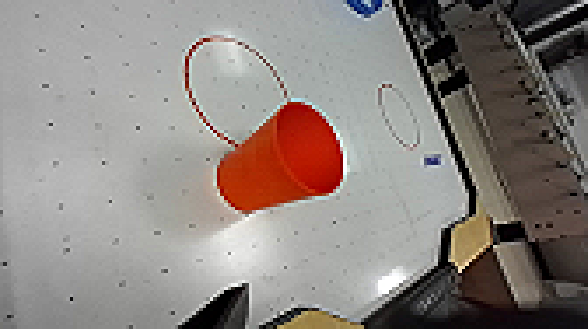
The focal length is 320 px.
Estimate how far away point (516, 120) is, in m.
1.703
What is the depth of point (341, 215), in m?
0.352
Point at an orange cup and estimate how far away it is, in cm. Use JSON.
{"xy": [281, 169], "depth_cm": 20.3}
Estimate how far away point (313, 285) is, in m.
0.289
